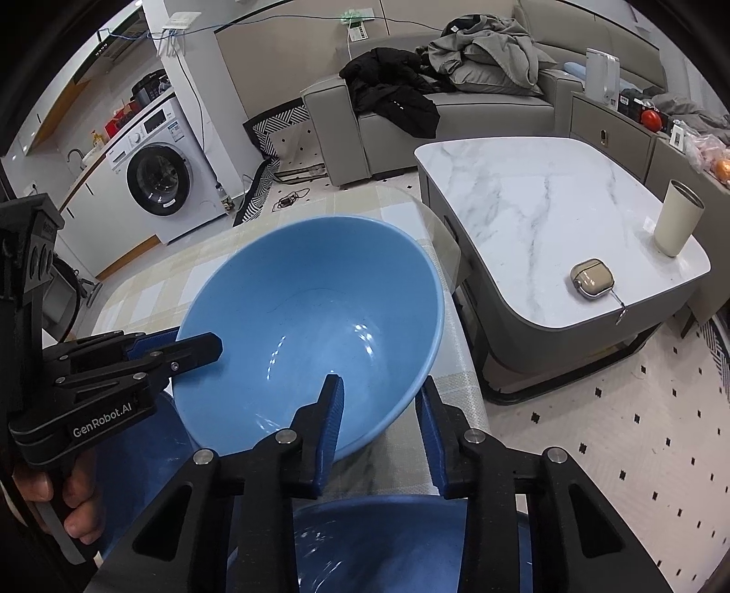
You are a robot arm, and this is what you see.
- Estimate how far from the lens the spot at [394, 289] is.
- 0.192 metres
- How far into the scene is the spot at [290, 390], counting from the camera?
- 0.201 metres
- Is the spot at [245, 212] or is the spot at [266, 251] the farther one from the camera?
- The spot at [245, 212]
